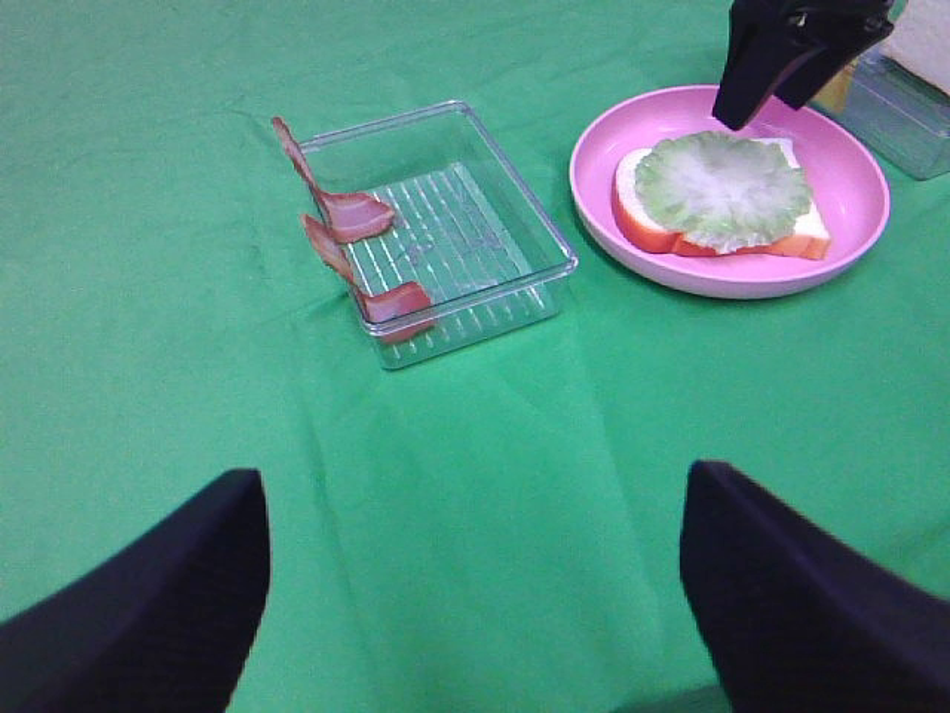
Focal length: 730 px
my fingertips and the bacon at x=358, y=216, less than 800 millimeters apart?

yes

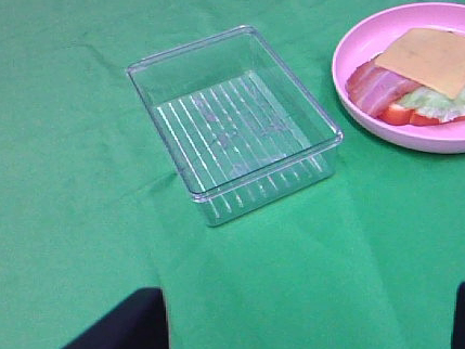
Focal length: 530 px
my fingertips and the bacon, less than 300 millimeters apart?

no

